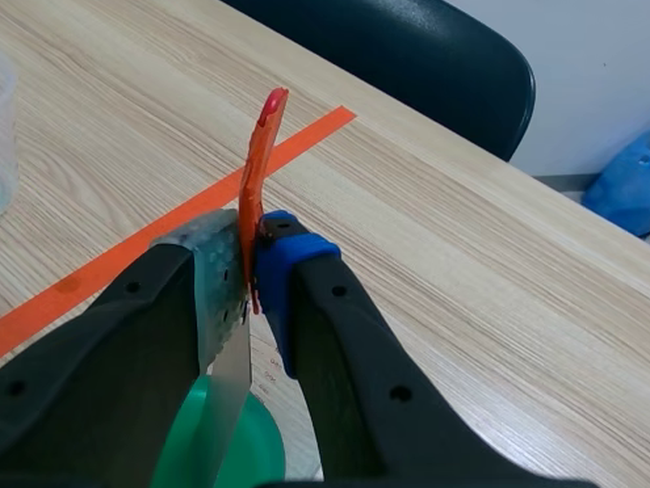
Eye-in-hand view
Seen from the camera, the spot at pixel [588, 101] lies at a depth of 145.4 cm.
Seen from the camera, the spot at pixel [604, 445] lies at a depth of 31.0 cm.
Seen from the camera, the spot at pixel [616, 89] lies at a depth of 145.4 cm.
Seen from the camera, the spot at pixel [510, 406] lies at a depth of 31.0 cm.
